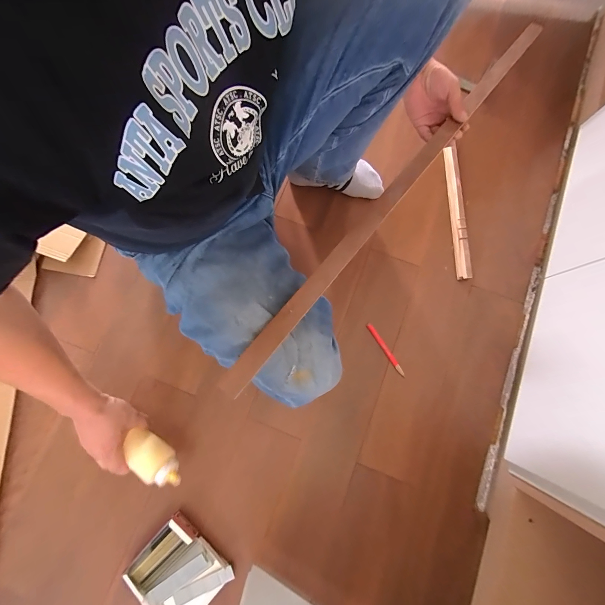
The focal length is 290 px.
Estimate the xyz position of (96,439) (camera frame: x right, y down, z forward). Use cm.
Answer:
(-33.8, 22.4, 47.1)

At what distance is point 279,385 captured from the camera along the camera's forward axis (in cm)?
46.8

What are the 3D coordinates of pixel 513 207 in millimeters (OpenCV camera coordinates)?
(531, -240, 724)

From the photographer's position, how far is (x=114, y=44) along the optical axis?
1.079ft

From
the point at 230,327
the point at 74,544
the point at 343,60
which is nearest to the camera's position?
the point at 343,60

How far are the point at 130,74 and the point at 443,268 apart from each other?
654mm

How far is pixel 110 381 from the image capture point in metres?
0.620

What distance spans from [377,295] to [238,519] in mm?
537

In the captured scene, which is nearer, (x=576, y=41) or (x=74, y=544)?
(x=74, y=544)

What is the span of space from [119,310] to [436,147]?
0.742 m

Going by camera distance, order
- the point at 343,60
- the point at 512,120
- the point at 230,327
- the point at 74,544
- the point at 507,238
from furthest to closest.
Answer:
the point at 512,120, the point at 507,238, the point at 74,544, the point at 230,327, the point at 343,60

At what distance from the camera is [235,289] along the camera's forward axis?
1.418ft

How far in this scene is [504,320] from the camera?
2.102 feet

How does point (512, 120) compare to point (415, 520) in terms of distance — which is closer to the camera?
point (415, 520)

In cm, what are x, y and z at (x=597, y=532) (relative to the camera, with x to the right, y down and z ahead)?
(40.8, 31.8, 39.7)

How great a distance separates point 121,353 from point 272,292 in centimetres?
41.5

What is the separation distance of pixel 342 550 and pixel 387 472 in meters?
0.167

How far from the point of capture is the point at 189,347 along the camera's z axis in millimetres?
651

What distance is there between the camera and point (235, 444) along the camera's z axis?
1.956 feet

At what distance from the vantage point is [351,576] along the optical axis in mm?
555

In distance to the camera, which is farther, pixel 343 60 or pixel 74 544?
pixel 74 544

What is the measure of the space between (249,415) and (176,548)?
26.9 centimetres

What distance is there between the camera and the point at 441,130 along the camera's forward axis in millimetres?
518
